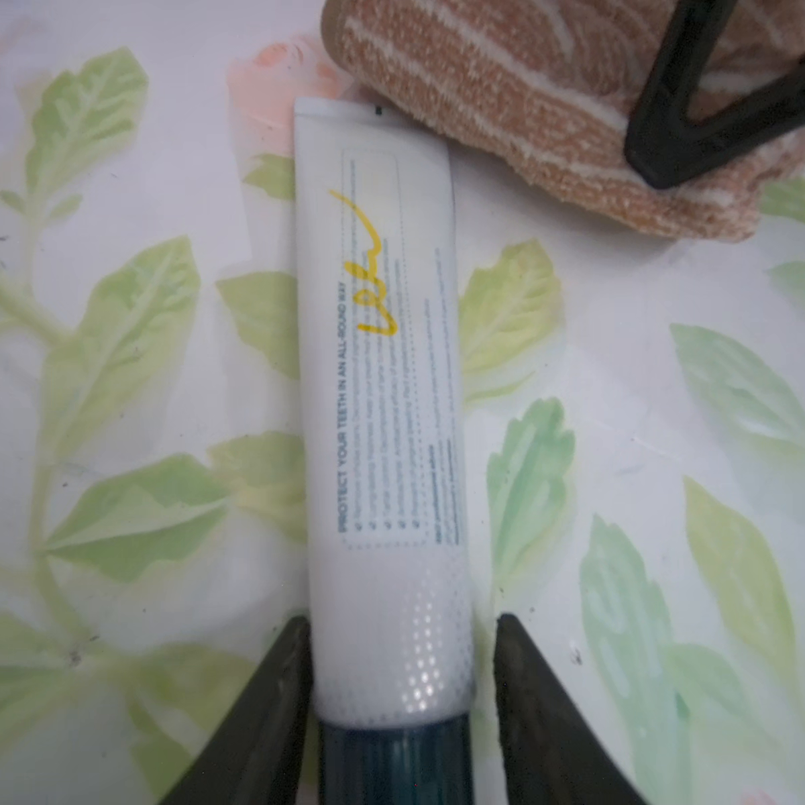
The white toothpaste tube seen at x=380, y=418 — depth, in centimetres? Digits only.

9.6

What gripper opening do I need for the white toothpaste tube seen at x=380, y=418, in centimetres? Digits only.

3.5

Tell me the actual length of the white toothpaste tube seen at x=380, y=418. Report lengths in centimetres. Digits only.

14.4

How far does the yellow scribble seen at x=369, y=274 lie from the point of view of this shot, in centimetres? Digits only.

11.0

